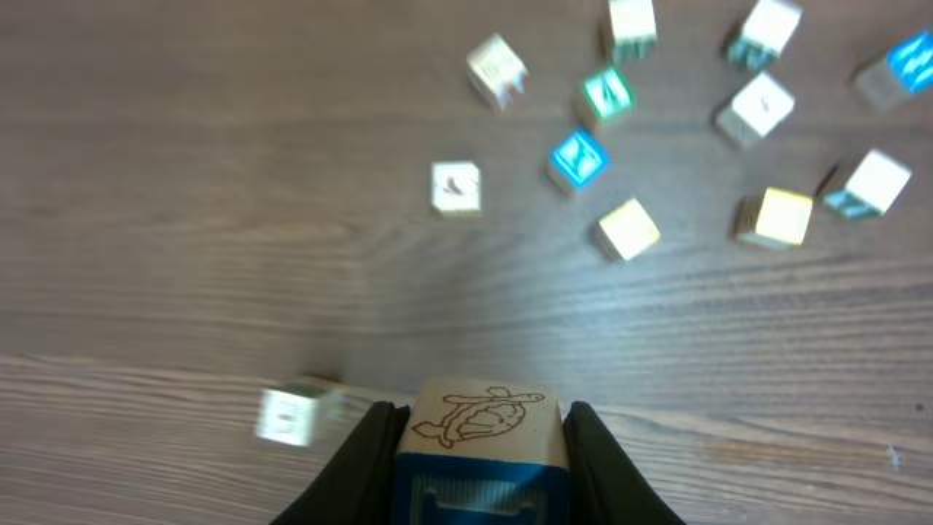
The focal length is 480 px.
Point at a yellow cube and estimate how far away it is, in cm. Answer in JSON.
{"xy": [776, 213], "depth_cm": 30.9}
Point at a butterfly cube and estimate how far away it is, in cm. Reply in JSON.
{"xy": [863, 187], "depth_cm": 30.7}
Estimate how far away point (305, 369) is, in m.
0.36
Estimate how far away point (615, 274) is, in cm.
34.5
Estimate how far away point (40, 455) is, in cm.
37.0
